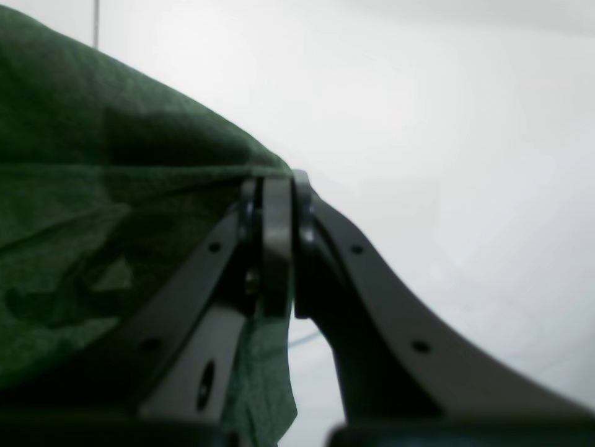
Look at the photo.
the dark green t-shirt at <40, 205> → the point at <372, 110> length ... 14.8cm.
the point at <174, 87> → the point at <444, 264> length ... 18.8cm.
the point at <514, 295> → the point at <509, 60> length ... 16.3cm.
the point at <17, 220> → the point at <555, 374> length ... 41.5cm.
the dark green t-shirt at <40, 205> or the point at <509, 60> nearer camera ... The dark green t-shirt at <40, 205>.
the point at <514, 295> distance from lens ... 25.6cm.
the point at <17, 220> depth ... 11.7cm.
